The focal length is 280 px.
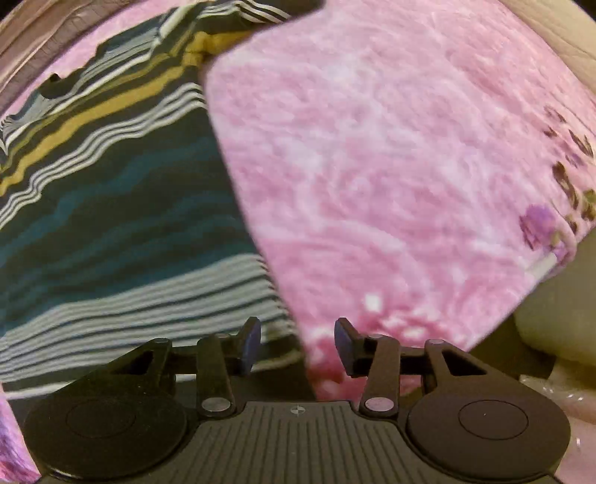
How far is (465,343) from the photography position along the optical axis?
0.210m

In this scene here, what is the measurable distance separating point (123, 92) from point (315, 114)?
25.0cm

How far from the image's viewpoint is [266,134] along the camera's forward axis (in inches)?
9.55

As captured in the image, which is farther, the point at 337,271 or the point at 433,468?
the point at 337,271

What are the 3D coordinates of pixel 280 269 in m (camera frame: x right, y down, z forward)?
(-0.015, 0.009, 0.221)

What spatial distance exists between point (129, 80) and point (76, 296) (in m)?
0.276

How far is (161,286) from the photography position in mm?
219

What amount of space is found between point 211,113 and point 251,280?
0.583 feet

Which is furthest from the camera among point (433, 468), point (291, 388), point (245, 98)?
point (245, 98)

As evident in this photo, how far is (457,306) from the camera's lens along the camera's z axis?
213 millimetres

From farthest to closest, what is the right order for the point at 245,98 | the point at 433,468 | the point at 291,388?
the point at 245,98, the point at 291,388, the point at 433,468

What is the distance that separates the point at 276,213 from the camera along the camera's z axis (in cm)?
22.9

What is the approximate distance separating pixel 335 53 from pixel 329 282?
10.29 inches

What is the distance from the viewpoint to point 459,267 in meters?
0.217

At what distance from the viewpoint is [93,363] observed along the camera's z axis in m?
0.208

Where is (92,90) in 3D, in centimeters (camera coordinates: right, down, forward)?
(-30.1, -24.5, 26.4)

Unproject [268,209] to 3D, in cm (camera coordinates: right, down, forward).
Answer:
(-2.6, -4.1, 23.0)

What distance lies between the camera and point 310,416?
0.055m

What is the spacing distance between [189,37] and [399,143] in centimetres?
29.9

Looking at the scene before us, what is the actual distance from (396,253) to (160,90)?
312mm

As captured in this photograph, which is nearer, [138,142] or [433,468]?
[433,468]

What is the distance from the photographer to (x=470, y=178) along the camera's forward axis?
227mm
